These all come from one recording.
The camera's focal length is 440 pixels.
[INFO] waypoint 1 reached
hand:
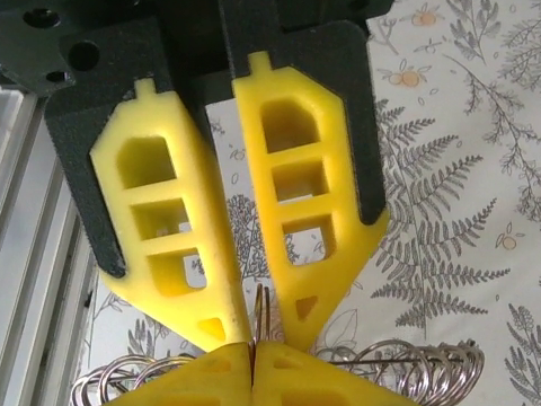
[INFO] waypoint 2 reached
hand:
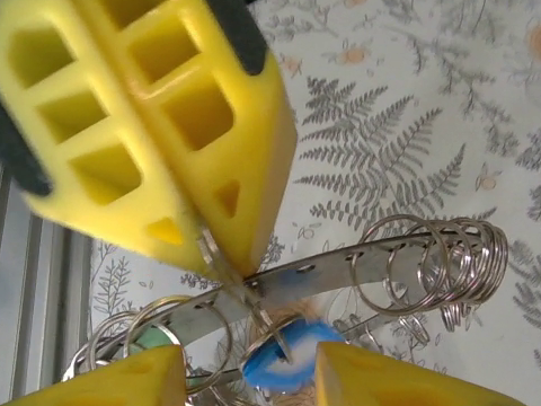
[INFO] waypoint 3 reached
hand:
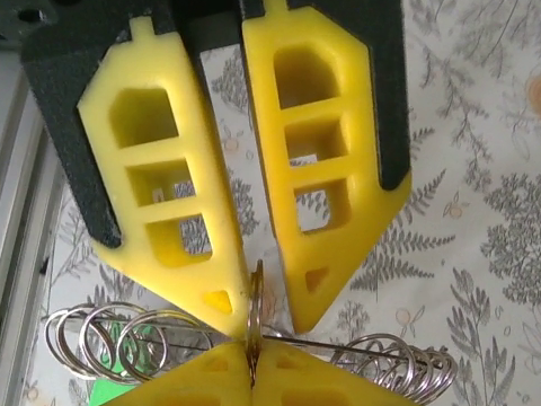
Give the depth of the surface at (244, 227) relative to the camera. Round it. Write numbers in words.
Twenty-six centimetres.
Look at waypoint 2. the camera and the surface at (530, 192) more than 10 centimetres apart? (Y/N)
Y.
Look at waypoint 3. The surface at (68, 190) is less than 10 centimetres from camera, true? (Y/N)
N.
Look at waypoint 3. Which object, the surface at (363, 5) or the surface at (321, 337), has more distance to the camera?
The surface at (321, 337).
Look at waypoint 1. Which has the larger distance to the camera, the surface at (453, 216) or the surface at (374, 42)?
The surface at (374, 42).
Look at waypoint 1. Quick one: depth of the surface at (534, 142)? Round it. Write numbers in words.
Twenty-eight centimetres.
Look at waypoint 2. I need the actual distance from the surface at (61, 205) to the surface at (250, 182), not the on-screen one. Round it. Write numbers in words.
Three centimetres.
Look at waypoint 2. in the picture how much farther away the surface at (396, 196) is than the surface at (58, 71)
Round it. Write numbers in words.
Nineteen centimetres.
